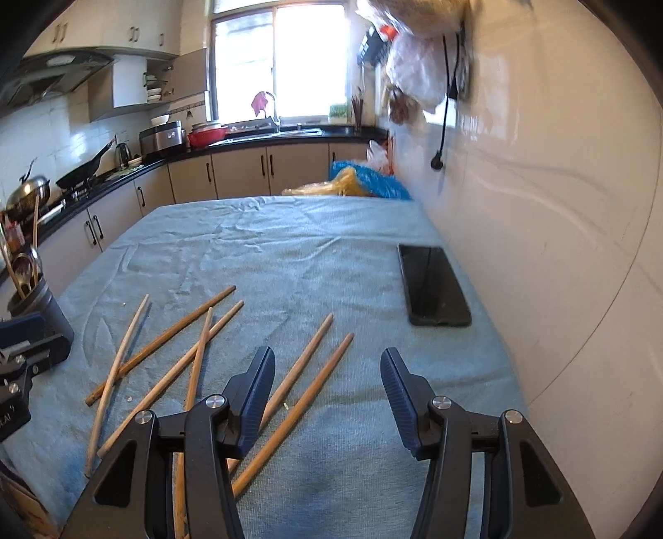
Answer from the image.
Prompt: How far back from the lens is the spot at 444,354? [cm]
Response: I'd say 22.6 centimeters.

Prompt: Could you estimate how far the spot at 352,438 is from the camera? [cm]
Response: It's 16.3 centimeters away.

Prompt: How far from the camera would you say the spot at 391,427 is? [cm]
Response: The spot at 391,427 sits about 17.0 centimeters away.

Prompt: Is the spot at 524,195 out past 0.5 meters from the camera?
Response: no

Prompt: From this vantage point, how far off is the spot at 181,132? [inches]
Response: Roughly 50.1 inches from the viewpoint.

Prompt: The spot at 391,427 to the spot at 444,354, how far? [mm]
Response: That's roughly 96 millimeters.

